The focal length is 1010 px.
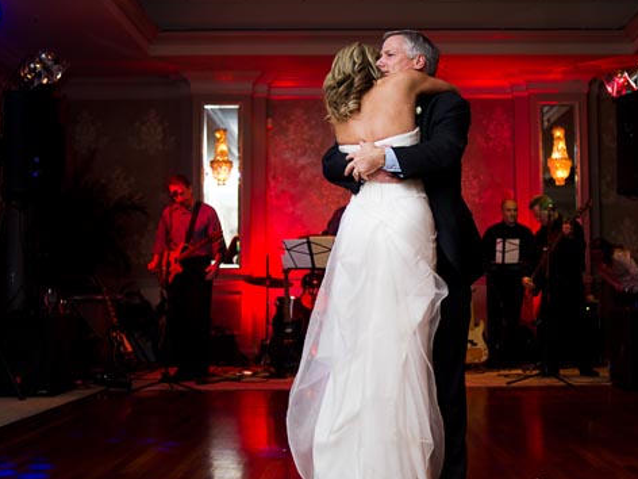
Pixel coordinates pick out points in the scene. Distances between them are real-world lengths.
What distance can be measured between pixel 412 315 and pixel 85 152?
874cm

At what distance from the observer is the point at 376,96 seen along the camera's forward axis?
11.0 feet

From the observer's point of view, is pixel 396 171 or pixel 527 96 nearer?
pixel 396 171

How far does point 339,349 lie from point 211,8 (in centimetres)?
748

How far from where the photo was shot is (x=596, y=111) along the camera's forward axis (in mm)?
10971

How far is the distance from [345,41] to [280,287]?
2.51m

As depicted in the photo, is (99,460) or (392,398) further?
(99,460)

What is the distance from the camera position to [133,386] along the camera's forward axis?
25.5ft

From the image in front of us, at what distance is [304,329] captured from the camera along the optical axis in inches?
355

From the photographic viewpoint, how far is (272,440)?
195 inches

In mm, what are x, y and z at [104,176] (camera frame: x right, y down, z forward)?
(-2336, -692, 11309)

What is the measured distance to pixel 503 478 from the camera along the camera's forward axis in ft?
12.4

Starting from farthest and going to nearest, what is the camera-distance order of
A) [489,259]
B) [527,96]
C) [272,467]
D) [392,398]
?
[527,96], [489,259], [272,467], [392,398]

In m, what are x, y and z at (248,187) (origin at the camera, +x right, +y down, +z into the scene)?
(-0.75, -0.56, 10.86)

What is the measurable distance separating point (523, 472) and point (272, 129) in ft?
25.7

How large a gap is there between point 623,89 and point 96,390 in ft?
14.3

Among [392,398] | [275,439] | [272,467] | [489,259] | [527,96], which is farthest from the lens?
[527,96]

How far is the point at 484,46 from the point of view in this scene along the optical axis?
9.92 meters

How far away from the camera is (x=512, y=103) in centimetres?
1119

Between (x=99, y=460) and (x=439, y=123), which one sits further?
(x=99, y=460)

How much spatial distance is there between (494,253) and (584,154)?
2.17m

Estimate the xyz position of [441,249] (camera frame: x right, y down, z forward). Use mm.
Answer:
(399, 33, 3289)

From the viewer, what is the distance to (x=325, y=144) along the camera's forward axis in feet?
37.0
